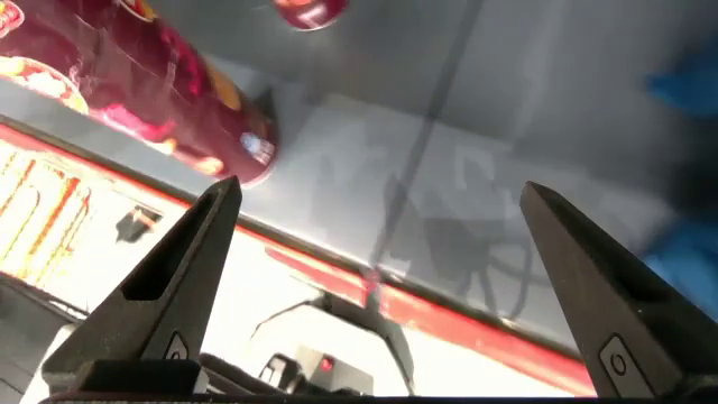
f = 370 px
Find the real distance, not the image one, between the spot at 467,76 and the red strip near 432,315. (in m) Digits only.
0.187
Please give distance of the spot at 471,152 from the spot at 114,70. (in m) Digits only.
0.227
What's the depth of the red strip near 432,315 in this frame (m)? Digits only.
0.260
